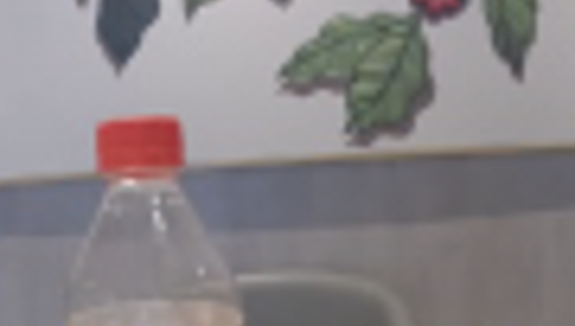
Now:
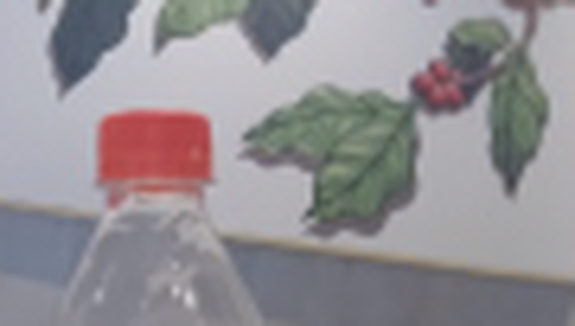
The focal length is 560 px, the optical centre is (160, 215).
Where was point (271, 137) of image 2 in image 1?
[301, 69]
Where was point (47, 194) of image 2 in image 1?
hidden
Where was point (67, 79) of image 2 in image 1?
[119, 59]
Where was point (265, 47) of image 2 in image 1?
out of view
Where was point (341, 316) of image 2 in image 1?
[394, 211]
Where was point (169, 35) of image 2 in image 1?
[196, 2]
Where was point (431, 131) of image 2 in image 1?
[436, 36]
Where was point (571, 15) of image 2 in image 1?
out of view
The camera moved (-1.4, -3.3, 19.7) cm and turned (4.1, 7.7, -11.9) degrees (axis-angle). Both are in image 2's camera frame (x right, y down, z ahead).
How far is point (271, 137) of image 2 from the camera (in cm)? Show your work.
Same point in image 1: (301, 69)
Lens distortion: too large to triangulate
Depth by eye ≈ 114.9 cm
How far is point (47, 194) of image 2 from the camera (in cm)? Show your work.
Same point in image 1: hidden, so can't triangulate
Depth by eye ≈ 123.1 cm
